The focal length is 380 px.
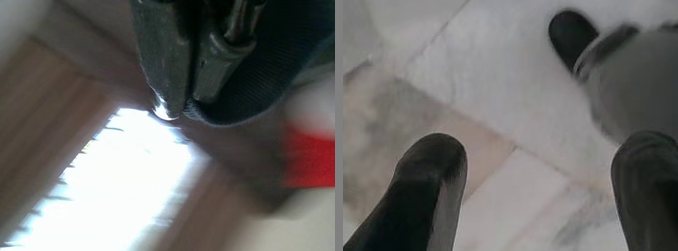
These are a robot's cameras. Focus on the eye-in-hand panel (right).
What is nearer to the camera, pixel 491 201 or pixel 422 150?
pixel 422 150

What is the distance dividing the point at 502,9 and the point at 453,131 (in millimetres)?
204

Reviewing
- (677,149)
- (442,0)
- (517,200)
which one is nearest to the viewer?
(677,149)

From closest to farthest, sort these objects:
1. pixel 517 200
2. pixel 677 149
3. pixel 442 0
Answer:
pixel 677 149 → pixel 442 0 → pixel 517 200

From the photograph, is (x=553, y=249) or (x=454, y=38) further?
(x=553, y=249)

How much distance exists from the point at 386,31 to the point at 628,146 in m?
0.55

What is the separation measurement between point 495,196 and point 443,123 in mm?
152

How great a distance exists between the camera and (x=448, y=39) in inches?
22.88

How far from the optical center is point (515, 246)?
672 mm

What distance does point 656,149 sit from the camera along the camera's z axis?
3.51 inches

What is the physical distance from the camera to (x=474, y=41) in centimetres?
58.1

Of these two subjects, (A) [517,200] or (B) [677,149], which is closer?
(B) [677,149]

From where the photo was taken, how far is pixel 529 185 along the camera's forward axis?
0.64 meters

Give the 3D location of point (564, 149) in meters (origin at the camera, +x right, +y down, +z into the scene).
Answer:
(0.089, 0.039, 0.618)

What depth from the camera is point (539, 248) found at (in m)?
0.67

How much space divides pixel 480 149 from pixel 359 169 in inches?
8.39

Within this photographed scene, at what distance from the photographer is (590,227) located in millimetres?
654

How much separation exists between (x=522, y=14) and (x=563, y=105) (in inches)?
5.95

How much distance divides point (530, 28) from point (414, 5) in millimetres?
175

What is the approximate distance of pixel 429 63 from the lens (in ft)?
1.94

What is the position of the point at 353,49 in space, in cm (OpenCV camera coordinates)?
(-24.3, -11.7, 59.2)

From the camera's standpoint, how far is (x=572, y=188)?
63.5 centimetres

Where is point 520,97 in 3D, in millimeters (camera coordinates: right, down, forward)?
(17, -43, 600)
